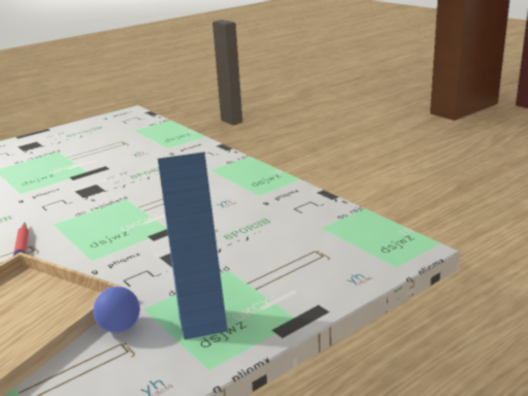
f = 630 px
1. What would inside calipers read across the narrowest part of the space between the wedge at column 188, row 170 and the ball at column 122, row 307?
4 cm
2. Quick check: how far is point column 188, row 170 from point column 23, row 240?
35 cm
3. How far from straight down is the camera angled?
64 deg
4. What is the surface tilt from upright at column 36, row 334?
90 deg
